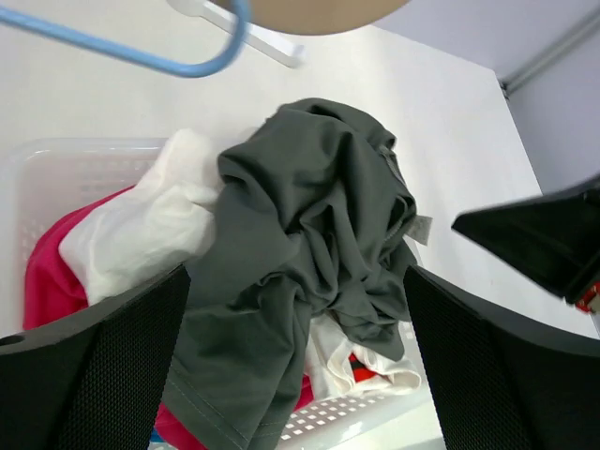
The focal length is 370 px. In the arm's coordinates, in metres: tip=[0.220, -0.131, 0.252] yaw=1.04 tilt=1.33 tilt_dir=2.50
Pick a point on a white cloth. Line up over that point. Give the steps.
White cloth: pixel (157, 225)
Spot straight below the gripper: (225, 323)
Gap right in the picture ≈ -0.055 m
Gap up in the picture ≈ 0.046 m
Picture right, in the arm's axes = (cos(yaw), sin(yaw)) = (cos(1.04), sin(1.04)) = (0.506, 0.862)
Picture up, in the arm's axes = (-sin(yaw), cos(yaw)) = (-0.862, 0.506)
Move = gap right · picture right + gap up · picture up = -0.055 · (0.506, 0.862) + 0.046 · (-0.862, 0.506) = (-0.067, -0.024) m
Target = tip + move = (0.220, -0.131) + (-0.067, -0.024) = (0.153, -0.155) m
Length of the move = √((-0.067)² + (-0.024)²) = 0.071 m
Lined up before the move (within 0.02 m)? 0.071 ≥ 0.02, so no
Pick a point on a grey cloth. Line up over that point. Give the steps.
Grey cloth: pixel (315, 213)
Spot straight below the gripper: (225, 323)
Gap right in the picture ≈ 0.048 m
Gap up in the picture ≈ 0.076 m
Picture right, in the arm's axes = (cos(yaw), sin(yaw)) = (cos(1.04), sin(1.04)) = (0.506, 0.862)
Picture up, in the arm's axes = (-sin(yaw), cos(yaw)) = (-0.862, 0.506)
Move = gap right · picture right + gap up · picture up = 0.048 · (0.506, 0.862) + 0.076 · (-0.862, 0.506) = (-0.041, 0.080) m
Target = tip + move = (0.220, -0.131) + (-0.041, 0.080) = (0.179, -0.051) m
Length of the move = √((-0.041)² + 0.080²) = 0.090 m
Lined up before the move (within 0.02 m)? 0.090 ≥ 0.02, so no
